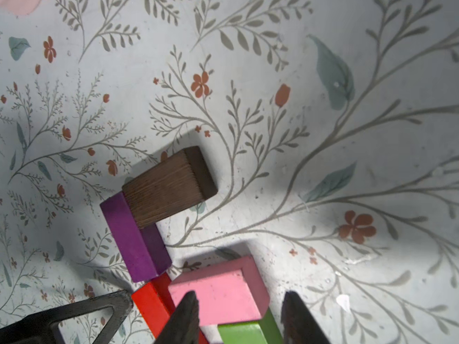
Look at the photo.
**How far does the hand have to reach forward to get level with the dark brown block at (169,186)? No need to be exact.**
approx. 0.05 m

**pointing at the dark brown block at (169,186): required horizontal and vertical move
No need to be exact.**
left 0.04 m / up 0.02 m

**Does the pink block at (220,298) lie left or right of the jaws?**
left

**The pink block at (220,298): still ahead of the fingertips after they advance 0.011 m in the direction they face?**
yes

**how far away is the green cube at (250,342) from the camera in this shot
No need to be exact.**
approx. 0.13 m

